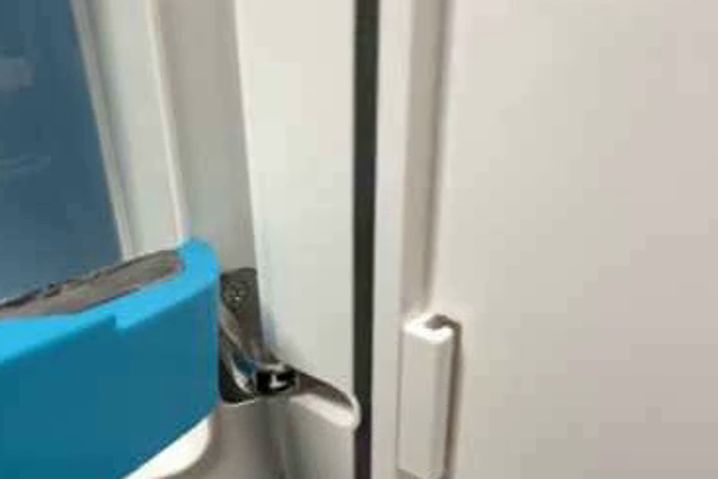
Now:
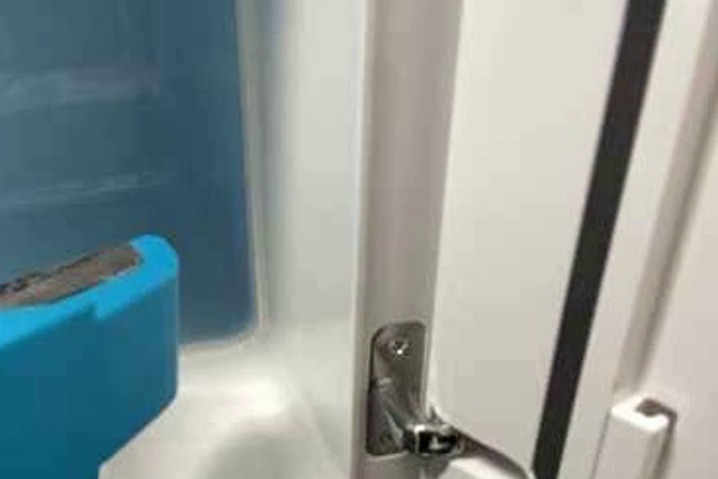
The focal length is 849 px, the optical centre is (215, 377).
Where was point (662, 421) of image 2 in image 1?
[446, 332]
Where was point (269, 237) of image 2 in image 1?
[124, 205]
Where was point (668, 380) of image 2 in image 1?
[449, 294]
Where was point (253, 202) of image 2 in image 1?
[108, 172]
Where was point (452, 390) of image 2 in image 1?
[282, 329]
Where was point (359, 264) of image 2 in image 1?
[184, 217]
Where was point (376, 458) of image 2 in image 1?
[232, 406]
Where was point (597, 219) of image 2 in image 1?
[365, 149]
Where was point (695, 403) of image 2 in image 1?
[473, 312]
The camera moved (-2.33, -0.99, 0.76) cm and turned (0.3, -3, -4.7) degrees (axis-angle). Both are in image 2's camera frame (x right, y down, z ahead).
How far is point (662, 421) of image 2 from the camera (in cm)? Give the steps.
In image 1: (446, 332)
Lens distortion: small
Corrected for the turn = (446, 332) rotated by (-0.3, 3, 4.7) degrees = (497, 357)
Shift in x = 497 - 662 = -165 px
Pixels from centre = 497 - 215 = 282 px
Depth = (focal length * move right - pixels from centre * move ahead) / shift = (849 * (-2.33) - 282 * 0.76) / (-165) = (-1978.17 - 214.32) / (-165) = -2192.49 / (-165) = 13.3 cm
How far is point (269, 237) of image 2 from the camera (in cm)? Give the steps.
In image 1: (124, 205)
Lens distortion: small
Corrected for the turn = (124, 205) rotated by (-0.3, 3, 4.7) degrees = (183, 205)
Shift in x = 183 - 269 = -86 px
Pixels from centre = 183 - 215 = -32 px
Depth = (focal length * move right - pixels from centre * move ahead) / shift = (849 * (-2.33) - (-32) * 0.76) / (-86) = (-1978.17 - (-24.32)) / (-86) = -1953.85 / (-86) = 22.7 cm
